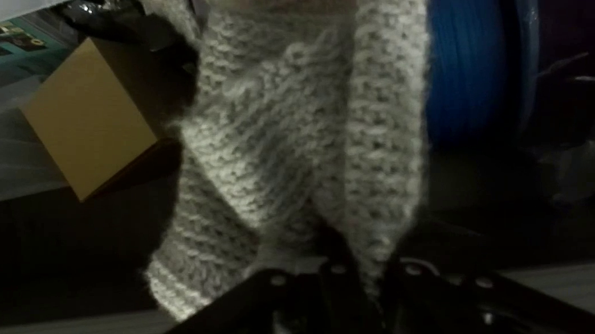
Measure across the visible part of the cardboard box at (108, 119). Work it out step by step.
Physical size ≈ 14.7 cm
Edges: (52, 156), (184, 70)
Apparent size = sqrt((184 - 52)^2 + (156 - 70)^2) = 158 px
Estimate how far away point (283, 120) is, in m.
0.146
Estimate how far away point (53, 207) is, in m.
0.600
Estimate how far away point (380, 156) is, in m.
0.127
